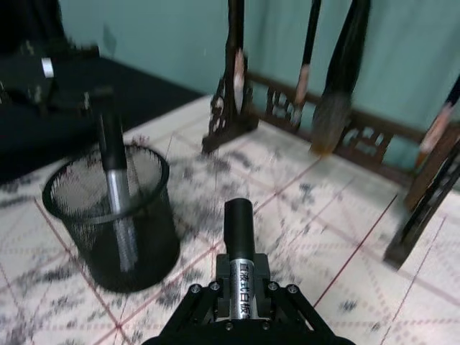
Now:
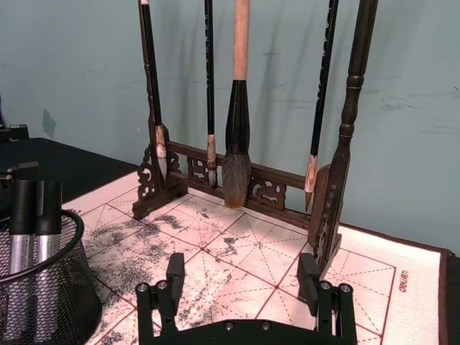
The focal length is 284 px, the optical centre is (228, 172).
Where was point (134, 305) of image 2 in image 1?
[211, 245]
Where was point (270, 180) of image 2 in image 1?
[374, 126]
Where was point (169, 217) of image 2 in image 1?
[239, 154]
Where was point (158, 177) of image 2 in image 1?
[231, 109]
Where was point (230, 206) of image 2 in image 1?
[316, 153]
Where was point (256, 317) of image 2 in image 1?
[337, 275]
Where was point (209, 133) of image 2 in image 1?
[304, 63]
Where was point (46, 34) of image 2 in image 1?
out of view
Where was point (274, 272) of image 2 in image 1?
[356, 229]
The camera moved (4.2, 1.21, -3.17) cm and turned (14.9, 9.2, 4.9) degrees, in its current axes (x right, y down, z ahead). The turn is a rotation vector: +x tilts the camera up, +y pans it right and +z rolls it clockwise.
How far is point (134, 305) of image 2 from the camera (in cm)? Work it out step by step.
In image 1: (211, 245)
Lens distortion: small
Without the rotation = (211, 245) rotated by (-14.9, -9.2, -4.9) degrees = (170, 338)
Disparity in x = 170 - 134 = 36 px
Pixels from centre = 170 - 228 = -58 px
Depth = (focal length · move right - pixels from centre · move ahead) / disparity = (284 · 4.2 - (-58) · (-3.17)) / 36 = (1192.8 - 183.86) / 36 = 1008.94 / 36 = 28.0 cm
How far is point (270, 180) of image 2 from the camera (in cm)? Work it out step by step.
In image 1: (374, 126)
Lens distortion: small
Without the rotation = (374, 126) rotated by (-14.9, -9.2, -4.9) degrees = (318, 191)
Disparity in x = 318 - 270 = 48 px
Pixels from centre = 318 - 228 = 90 px
Depth = (focal length · move right - pixels from centre · move ahead) / disparity = (284 · 4.2 - 90 · (-3.17)) / 48 = (1192.8 - (-285.3)) / 48 = 1478.1 / 48 = 30.8 cm
